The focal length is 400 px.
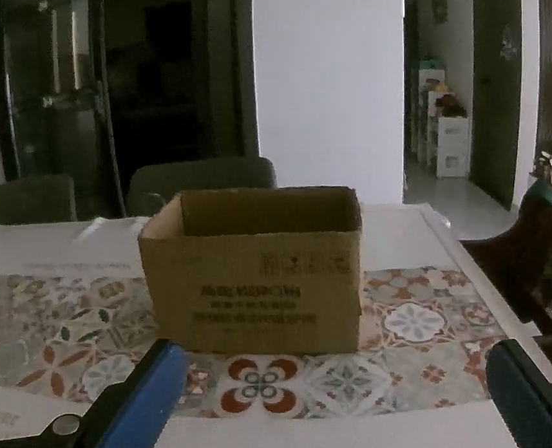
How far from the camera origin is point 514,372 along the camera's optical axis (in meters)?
0.084

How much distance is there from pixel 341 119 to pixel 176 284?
127.1cm

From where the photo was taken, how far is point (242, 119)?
158.5cm

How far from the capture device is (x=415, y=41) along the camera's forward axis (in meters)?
4.152

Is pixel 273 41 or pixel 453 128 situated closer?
pixel 273 41

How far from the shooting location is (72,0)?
1516 millimetres

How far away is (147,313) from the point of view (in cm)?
53.3

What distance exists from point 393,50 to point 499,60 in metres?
1.881

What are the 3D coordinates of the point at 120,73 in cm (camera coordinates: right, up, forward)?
(-74.3, 68.9, 166.3)

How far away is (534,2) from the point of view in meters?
1.873

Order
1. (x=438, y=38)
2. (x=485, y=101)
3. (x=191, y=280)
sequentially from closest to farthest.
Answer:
(x=191, y=280) → (x=485, y=101) → (x=438, y=38)

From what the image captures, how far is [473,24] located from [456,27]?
411 mm

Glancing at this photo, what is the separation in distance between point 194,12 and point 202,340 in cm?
159.9

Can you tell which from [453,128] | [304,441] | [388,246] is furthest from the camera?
[453,128]

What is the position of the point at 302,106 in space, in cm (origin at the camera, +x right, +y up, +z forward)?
(9.7, 46.4, 152.4)

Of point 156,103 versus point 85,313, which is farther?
point 156,103

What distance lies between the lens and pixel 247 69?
1.480 metres

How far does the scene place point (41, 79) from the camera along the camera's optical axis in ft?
5.498

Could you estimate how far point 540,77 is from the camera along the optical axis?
2001 mm

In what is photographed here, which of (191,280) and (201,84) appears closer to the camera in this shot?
(191,280)

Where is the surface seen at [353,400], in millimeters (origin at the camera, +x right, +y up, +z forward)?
(71, -172, 355)

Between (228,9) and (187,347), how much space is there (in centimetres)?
148.4

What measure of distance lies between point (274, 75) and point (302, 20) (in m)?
0.245
